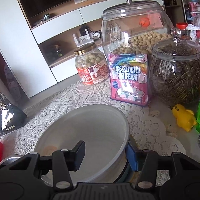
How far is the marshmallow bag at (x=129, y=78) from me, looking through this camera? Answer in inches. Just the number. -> 14.5
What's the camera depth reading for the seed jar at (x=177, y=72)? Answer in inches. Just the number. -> 10.1
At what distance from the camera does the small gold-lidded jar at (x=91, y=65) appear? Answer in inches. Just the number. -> 19.3
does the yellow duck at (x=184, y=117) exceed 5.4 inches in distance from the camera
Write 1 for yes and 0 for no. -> 1
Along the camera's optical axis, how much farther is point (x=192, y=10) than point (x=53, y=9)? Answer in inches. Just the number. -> 11.1
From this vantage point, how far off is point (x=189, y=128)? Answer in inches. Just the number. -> 9.8
